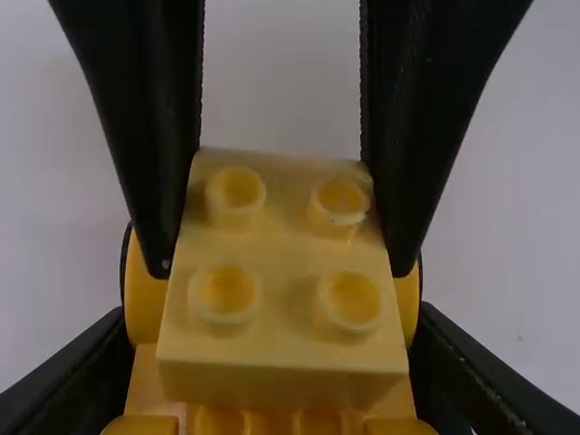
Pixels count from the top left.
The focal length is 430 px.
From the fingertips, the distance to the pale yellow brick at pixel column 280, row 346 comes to 3 centimetres.
